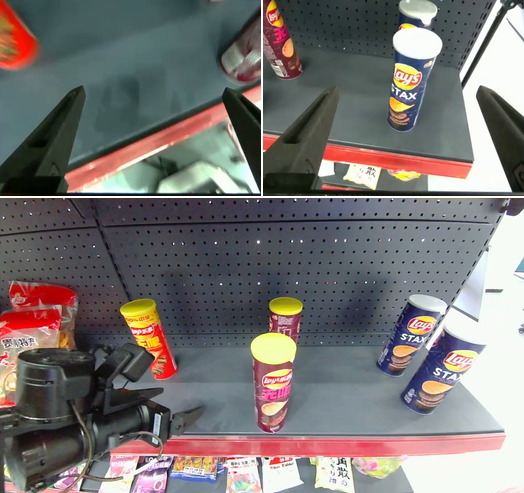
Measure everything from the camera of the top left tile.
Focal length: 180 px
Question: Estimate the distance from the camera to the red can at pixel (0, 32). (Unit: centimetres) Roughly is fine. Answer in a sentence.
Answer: Relative to the camera, the red can at pixel (0, 32) sits at a depth of 19 cm.

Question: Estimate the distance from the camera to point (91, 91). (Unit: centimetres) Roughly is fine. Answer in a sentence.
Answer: Relative to the camera, point (91, 91) sits at a depth of 23 cm.

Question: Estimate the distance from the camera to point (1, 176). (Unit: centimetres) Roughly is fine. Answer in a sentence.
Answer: Relative to the camera, point (1, 176) sits at a depth of 7 cm.

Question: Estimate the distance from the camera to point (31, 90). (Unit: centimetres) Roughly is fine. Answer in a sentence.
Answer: Relative to the camera, point (31, 90) sits at a depth of 23 cm.

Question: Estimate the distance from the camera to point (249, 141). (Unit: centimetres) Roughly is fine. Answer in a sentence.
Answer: Relative to the camera, point (249, 141) sits at a depth of 9 cm.

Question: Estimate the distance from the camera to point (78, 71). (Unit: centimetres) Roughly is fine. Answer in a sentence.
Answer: Relative to the camera, point (78, 71) sits at a depth of 24 cm.

